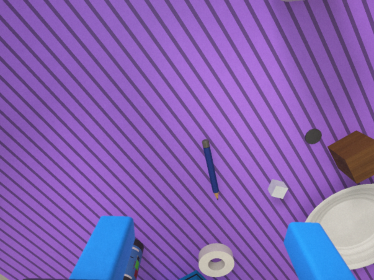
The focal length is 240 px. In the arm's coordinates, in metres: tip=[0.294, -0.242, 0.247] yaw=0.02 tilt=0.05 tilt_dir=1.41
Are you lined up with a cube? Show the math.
Cube: at (277, 189)
Going straight down, the gripper lands at: (198, 101)
Error right in the image ≈ 0.135 m
Error up in the image ≈ -0.132 m
Image right, in the arm's axes = (cos(yaw), sin(yaw)) = (cos(0.02), sin(0.02)) = (1.000, 0.020)
Image up, in the arm's axes = (-sin(yaw), cos(yaw)) = (-0.020, 1.000)
Move = error right × image right + error up × image up = 0.135 × (1.000, 0.020) + (-0.132) × (-0.020, 1.000) = (0.138, -0.129) m
Target = tip + move = (0.294, -0.242) + (0.138, -0.129) = (0.432, -0.371) m
Length of the move = √(0.138² + (-0.129)²) = 0.189 m
Lined up (within 0.02 m)? 0.189 ≥ 0.02, so no
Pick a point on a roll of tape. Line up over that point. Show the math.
Roll of tape: at (218, 266)
Going straight down, the gripper lands at: (198, 101)
Error right in the image ≈ 0.058 m
Error up in the image ≈ -0.318 m
Image right, in the arm's axes = (cos(yaw), sin(yaw)) = (cos(0.02), sin(0.02)) = (1.000, 0.020)
Image up, in the arm's axes = (-sin(yaw), cos(yaw)) = (-0.020, 1.000)
Move = error right × image right + error up × image up = 0.058 × (1.000, 0.020) + (-0.318) × (-0.020, 1.000) = (0.064, -0.317) m
Target = tip + move = (0.294, -0.242) + (0.064, -0.317) = (0.358, -0.559) m
Length of the move = √(0.064² + (-0.317)²) = 0.323 m
Lined up before the move (within 0.02 m)? 0.323 ≥ 0.02, so no
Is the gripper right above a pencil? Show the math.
Pencil: at (210, 167)
Going straight down, the gripper lands at: (198, 101)
Error right in the image ≈ 0.025 m
Error up in the image ≈ -0.103 m
Image right, in the arm's axes = (cos(yaw), sin(yaw)) = (cos(0.02), sin(0.02)) = (1.000, 0.020)
Image up, in the arm's axes = (-sin(yaw), cos(yaw)) = (-0.020, 1.000)
Move = error right × image right + error up × image up = 0.025 × (1.000, 0.020) + (-0.103) × (-0.020, 1.000) = (0.027, -0.102) m
Target = tip + move = (0.294, -0.242) + (0.027, -0.102) = (0.321, -0.344) m
Length of the move = √(0.027² + (-0.102)²) = 0.106 m
Lined up (within 0.02 m)? 0.106 ≥ 0.02, so no
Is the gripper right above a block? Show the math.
Block: at (358, 156)
Going straight down, the gripper lands at: (198, 101)
Error right in the image ≈ 0.228 m
Error up in the image ≈ -0.056 m
Image right, in the arm's axes = (cos(yaw), sin(yaw)) = (cos(0.02), sin(0.02)) = (1.000, 0.020)
Image up, in the arm's axes = (-sin(yaw), cos(yaw)) = (-0.020, 1.000)
Move = error right × image right + error up × image up = 0.228 × (1.000, 0.020) + (-0.056) × (-0.020, 1.000) = (0.229, -0.051) m
Target = tip + move = (0.294, -0.242) + (0.229, -0.051) = (0.523, -0.293) m
Length of the move = √(0.229² + (-0.051)²) = 0.235 m
Lined up (within 0.02 m)? 0.235 ≥ 0.02, so no
